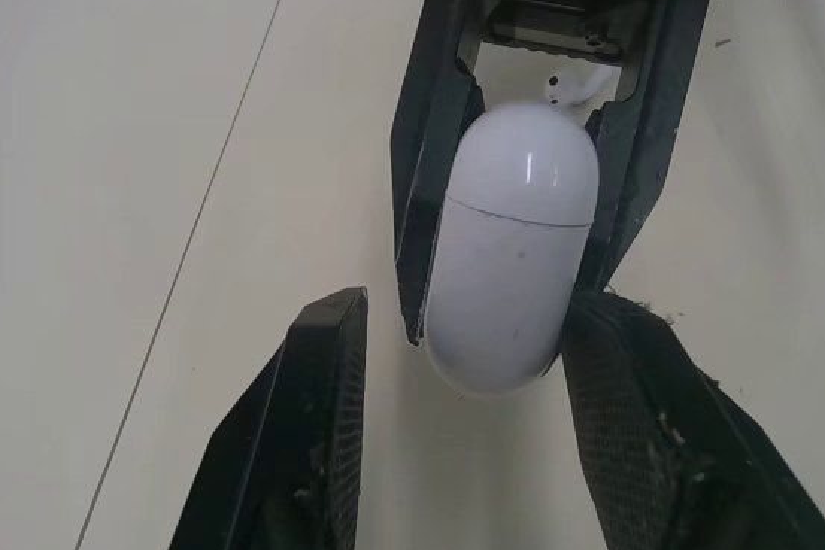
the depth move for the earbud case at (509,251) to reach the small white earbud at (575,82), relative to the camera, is farther
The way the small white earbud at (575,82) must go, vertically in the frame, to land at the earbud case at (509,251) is down.
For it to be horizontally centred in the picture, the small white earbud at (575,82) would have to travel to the left.
